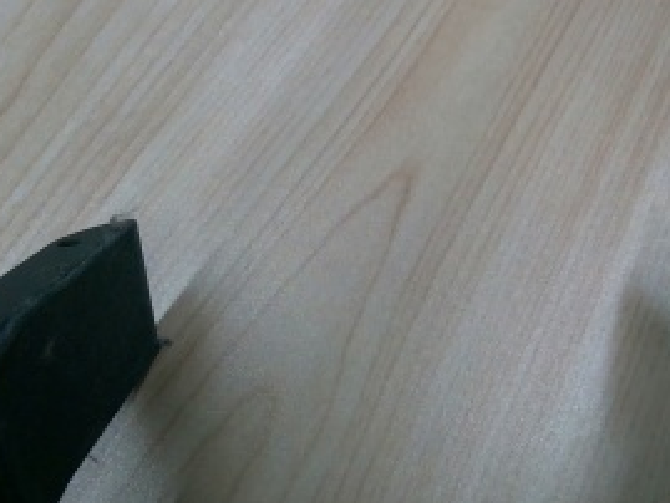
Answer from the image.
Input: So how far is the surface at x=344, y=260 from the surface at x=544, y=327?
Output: 3.8 centimeters
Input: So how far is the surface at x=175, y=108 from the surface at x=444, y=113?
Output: 5.7 centimeters
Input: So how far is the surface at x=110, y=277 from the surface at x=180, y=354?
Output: 2.5 centimeters
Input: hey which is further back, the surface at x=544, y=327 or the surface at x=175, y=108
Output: the surface at x=175, y=108
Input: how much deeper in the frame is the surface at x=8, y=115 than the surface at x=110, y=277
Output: 4.3 centimeters
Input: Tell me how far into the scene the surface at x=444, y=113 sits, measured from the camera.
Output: 11.2 centimeters
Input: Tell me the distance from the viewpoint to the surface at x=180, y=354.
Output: 9.6 centimeters
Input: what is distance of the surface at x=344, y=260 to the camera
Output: 10.1 centimeters
